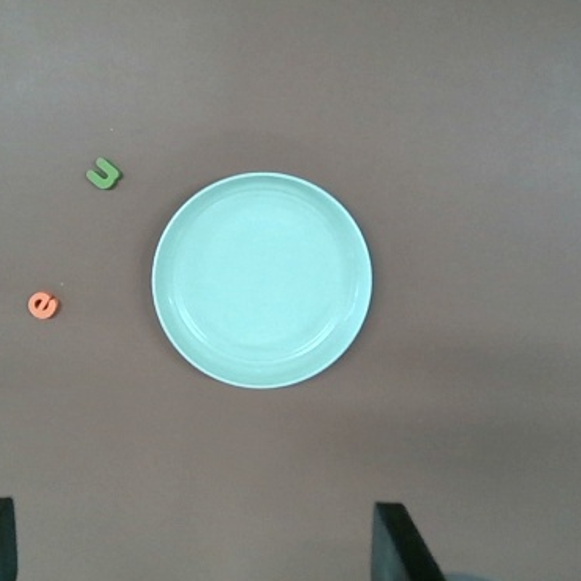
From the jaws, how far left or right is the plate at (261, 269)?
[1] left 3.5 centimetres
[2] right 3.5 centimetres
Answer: [2]
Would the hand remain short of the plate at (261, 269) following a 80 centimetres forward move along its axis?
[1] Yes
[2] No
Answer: [2]
